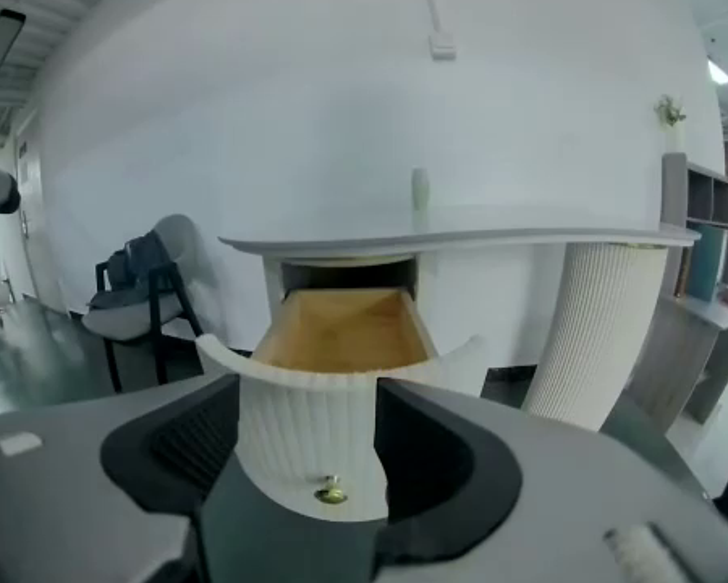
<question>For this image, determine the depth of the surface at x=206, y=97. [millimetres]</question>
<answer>640 millimetres.</answer>
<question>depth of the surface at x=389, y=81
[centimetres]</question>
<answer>I'd estimate 63.8 centimetres.</answer>
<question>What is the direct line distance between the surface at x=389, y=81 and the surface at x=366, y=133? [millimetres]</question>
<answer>194 millimetres</answer>
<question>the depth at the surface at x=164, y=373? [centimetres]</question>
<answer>About 67.0 centimetres from the camera.</answer>
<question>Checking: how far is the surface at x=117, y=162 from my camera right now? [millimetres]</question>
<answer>The depth is 727 millimetres.</answer>
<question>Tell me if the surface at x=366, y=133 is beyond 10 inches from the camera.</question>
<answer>Yes.</answer>
